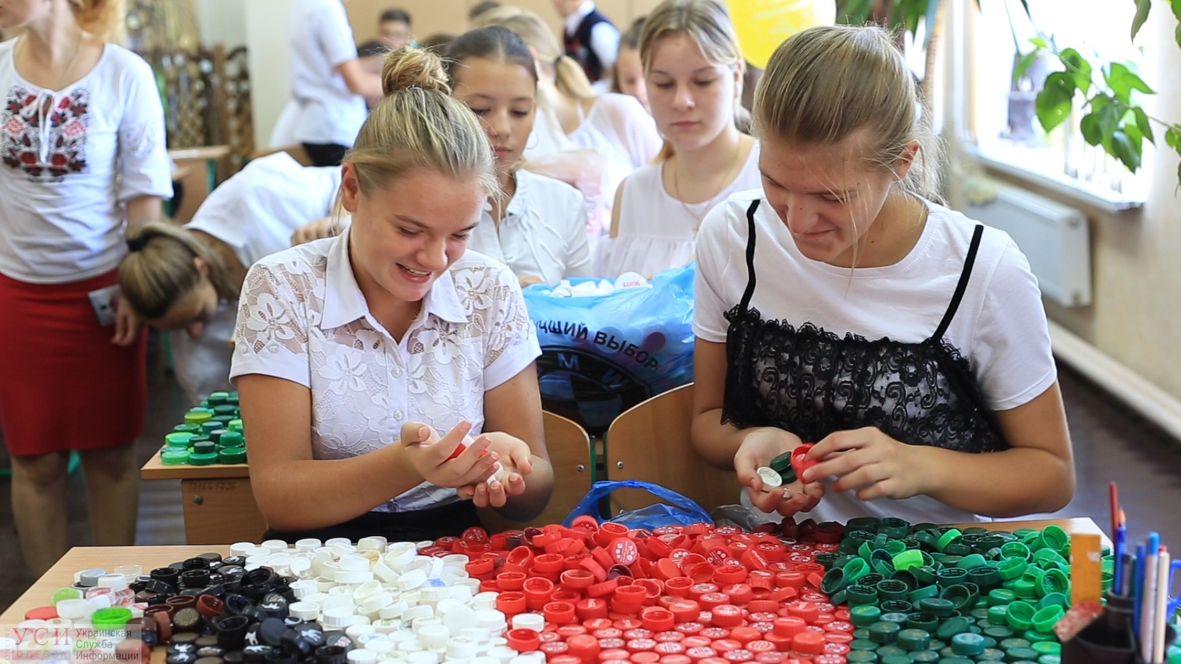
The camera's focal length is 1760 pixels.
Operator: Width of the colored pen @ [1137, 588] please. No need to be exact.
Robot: It measures about 1 cm.
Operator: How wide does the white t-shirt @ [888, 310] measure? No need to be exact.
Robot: Approximately 42 cm.
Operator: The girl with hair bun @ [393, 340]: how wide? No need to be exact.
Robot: I'd say 34 cm.
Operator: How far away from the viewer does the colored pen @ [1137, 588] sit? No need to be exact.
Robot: I'd estimate 150 cm.
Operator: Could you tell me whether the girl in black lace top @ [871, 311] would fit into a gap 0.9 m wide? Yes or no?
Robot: yes
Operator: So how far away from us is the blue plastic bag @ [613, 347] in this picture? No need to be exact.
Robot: Looks like 232 cm.
